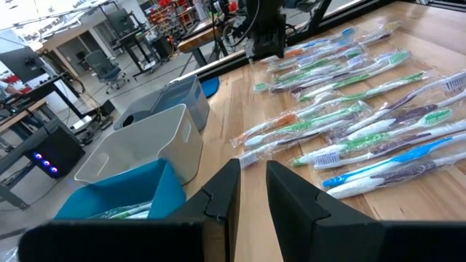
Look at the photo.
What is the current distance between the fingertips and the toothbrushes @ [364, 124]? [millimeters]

264

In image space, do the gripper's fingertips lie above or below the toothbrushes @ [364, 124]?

below

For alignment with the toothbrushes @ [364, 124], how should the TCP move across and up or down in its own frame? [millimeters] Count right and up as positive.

[162, -40]

